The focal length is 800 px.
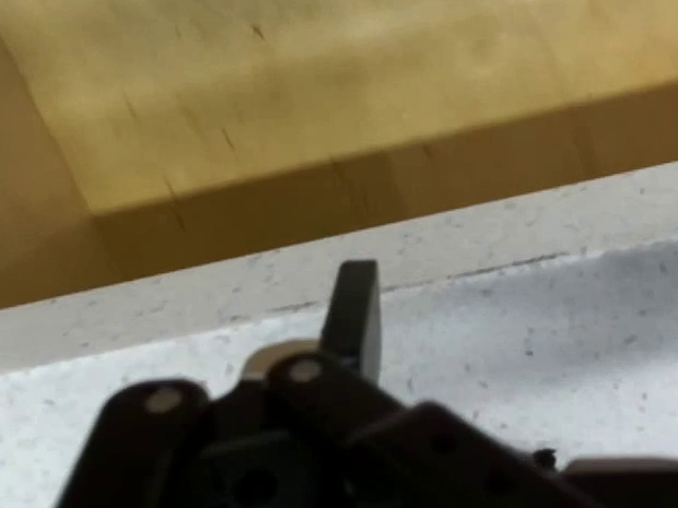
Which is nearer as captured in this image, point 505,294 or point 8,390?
point 505,294

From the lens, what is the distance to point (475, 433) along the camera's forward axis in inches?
3.75

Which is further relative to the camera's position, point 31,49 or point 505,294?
point 31,49

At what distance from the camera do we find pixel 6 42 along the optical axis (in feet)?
1.117

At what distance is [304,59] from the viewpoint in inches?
12.83

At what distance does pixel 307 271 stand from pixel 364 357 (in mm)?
86

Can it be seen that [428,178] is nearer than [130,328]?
No

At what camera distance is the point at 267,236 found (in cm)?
36.5

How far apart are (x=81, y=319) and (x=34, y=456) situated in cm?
3.9

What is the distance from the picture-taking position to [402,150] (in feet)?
1.108

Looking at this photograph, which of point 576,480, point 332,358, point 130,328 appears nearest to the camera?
point 576,480

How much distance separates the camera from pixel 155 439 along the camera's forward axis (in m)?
0.106

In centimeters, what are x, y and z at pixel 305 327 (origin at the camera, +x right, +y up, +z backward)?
(-0.8, -1.8, -20.3)

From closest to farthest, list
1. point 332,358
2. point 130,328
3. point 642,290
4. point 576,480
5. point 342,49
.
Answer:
point 576,480, point 332,358, point 642,290, point 130,328, point 342,49

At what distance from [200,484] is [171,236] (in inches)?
10.71

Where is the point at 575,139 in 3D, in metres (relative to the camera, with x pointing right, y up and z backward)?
(0.099, 0.048, -0.325)

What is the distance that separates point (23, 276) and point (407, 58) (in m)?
0.168

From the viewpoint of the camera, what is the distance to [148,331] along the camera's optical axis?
214 mm

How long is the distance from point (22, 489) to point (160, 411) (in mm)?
151

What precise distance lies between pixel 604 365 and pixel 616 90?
0.500 ft

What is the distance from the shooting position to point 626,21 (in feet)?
0.980

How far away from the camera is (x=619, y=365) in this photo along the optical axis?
0.661 ft

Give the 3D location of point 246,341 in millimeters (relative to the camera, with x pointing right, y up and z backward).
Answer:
(-22, -22, -207)
